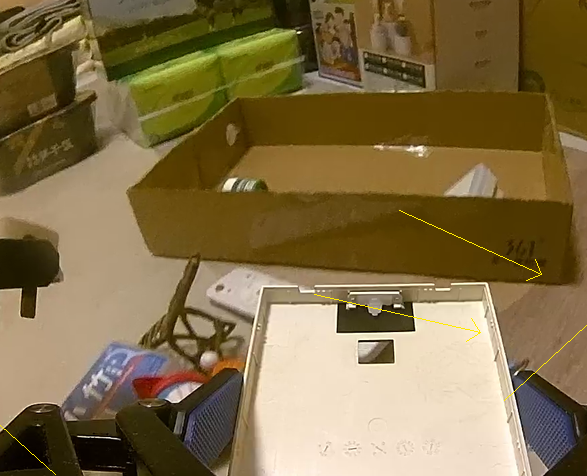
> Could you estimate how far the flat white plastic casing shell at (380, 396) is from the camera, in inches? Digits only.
5.4
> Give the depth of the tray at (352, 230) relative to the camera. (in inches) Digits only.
13.3
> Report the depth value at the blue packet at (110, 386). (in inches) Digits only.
10.3
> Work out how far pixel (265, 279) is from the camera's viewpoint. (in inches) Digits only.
14.0
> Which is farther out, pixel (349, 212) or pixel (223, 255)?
pixel (223, 255)
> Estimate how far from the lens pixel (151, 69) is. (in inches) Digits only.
26.0
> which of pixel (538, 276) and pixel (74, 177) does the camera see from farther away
pixel (74, 177)
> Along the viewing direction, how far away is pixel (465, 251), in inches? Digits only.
12.5
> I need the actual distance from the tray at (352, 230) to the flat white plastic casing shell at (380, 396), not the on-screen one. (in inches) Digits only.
8.2
